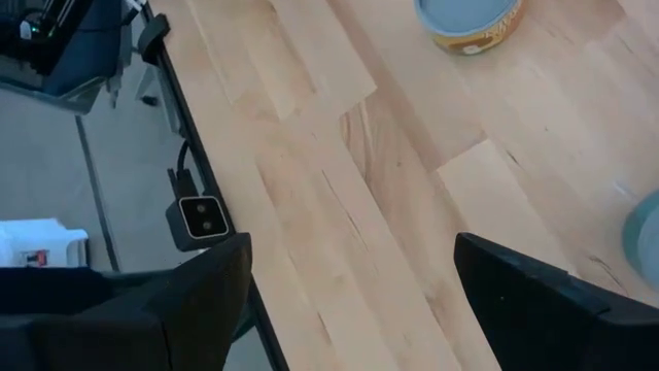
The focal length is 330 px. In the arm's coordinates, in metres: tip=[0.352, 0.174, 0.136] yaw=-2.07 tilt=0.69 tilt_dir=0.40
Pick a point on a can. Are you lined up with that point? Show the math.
Can: at (470, 25)
Spot straight below the gripper: (455, 223)
Offset right in the picture ≈ 0.018 m
Offset up in the picture ≈ 0.122 m
Picture right, in the arm's axes = (cos(yaw), sin(yaw)) = (cos(-2.07), sin(-2.07)) = (-0.479, -0.878)
Picture up, in the arm's axes = (-sin(yaw), cos(yaw)) = (0.878, -0.479)
Move = offset right * picture right + offset up * picture up = 0.018 * (-0.479, -0.878) + 0.122 * (0.878, -0.479) = (0.098, -0.074) m
Target = tip + move = (0.352, 0.174) + (0.098, -0.074) = (0.450, 0.100) m
Length of the move = sqrt(0.098^2 + (-0.074)^2) = 0.123 m
Lined up (within 0.02 m)? 0.123 >= 0.02, so no
